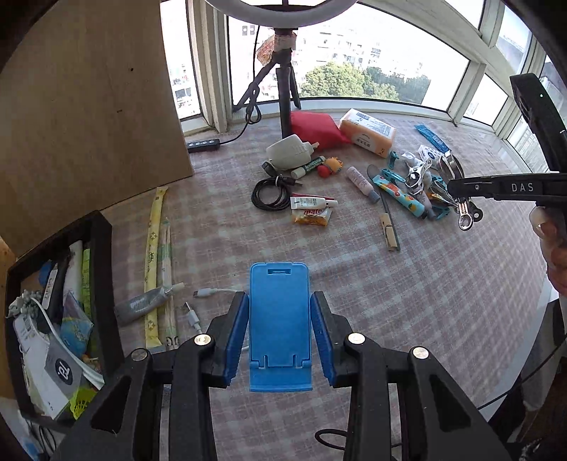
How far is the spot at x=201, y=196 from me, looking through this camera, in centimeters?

31.7cm

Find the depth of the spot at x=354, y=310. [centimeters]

24.6cm

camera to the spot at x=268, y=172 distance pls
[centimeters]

33.0cm

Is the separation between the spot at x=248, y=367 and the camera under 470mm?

Yes

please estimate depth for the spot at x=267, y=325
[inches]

4.4in

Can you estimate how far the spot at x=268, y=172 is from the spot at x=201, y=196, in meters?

0.110m

